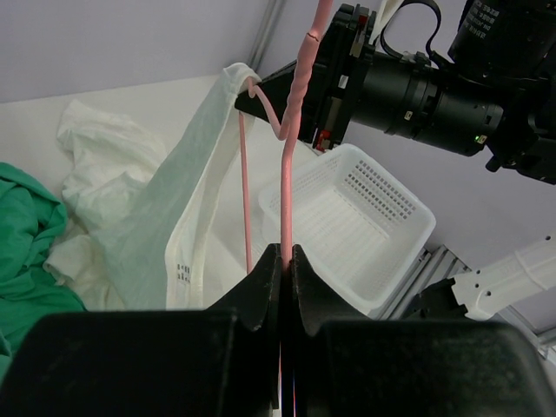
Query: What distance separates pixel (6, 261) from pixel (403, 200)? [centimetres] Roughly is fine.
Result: About 69 cm apart.
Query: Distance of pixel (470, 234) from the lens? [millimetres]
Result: 796 mm from the camera.
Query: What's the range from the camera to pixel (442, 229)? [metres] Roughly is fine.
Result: Somewhere near 0.83 m.
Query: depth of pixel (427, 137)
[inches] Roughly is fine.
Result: That's 10 in.
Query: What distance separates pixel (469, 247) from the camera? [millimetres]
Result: About 809 mm.
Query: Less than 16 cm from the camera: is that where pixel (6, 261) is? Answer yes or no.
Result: No
